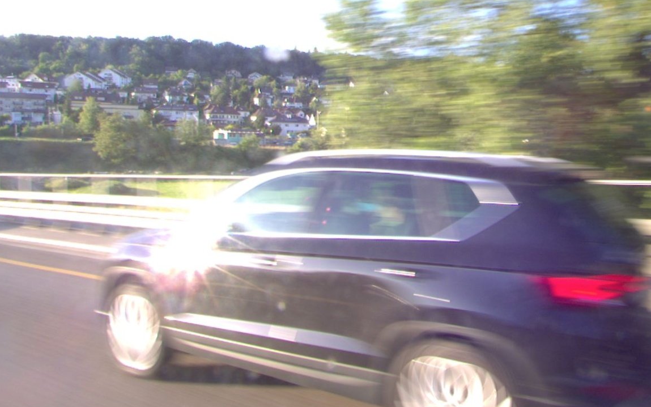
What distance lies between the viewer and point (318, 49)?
18664mm

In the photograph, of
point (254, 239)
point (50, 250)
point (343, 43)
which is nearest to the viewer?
point (254, 239)

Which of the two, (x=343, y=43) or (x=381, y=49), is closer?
(x=343, y=43)

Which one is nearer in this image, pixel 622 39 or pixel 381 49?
pixel 622 39

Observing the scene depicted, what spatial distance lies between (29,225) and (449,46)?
15128 mm

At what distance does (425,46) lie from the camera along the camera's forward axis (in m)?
17.8

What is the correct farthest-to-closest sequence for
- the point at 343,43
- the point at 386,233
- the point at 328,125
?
the point at 328,125, the point at 343,43, the point at 386,233

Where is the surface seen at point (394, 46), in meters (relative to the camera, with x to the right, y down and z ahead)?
(2.29, -4.96, 17.93)

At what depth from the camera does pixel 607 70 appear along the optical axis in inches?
608

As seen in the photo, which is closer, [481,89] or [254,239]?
[254,239]

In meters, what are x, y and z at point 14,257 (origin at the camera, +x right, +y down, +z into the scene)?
(-5.18, 0.84, 10.46)

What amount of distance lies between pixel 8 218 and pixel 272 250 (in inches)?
563

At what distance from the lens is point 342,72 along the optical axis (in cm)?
1881

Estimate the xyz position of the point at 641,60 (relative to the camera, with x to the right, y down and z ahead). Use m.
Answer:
(11.46, -4.95, 18.51)

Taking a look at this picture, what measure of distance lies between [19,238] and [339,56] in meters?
10.1

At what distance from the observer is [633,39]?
18.5 m

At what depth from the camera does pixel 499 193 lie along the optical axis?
2636 millimetres

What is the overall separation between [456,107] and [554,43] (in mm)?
6808

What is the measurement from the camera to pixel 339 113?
778 inches

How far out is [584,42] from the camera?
1788 centimetres

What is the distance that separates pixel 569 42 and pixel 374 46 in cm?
836

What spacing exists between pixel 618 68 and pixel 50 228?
15.8 metres

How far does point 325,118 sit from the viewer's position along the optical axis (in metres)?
18.9
